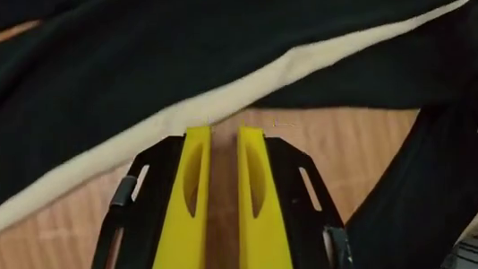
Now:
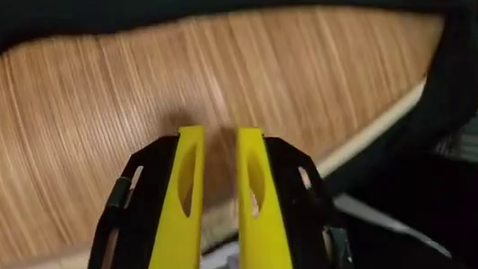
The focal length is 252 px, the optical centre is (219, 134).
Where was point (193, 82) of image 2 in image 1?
[22, 224]
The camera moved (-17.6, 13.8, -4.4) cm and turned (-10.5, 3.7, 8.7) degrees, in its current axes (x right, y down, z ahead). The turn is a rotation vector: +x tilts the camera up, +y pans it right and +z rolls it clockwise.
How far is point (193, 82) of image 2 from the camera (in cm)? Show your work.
Same point in image 1: (22, 224)
Lens distortion: too large to triangulate
Estimated depth ≈ 25.0 cm
